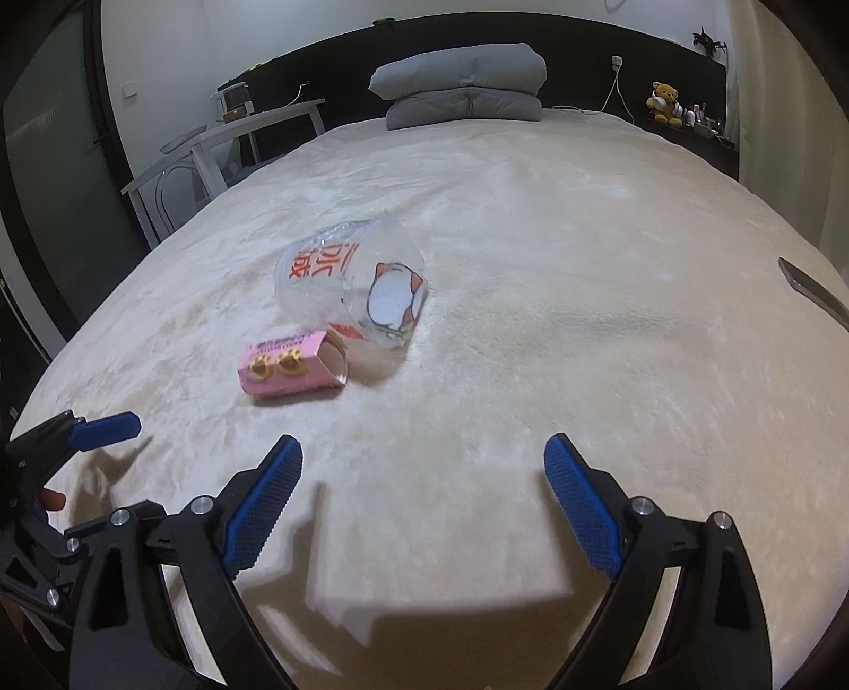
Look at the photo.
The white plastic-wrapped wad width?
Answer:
Around 6.1 cm
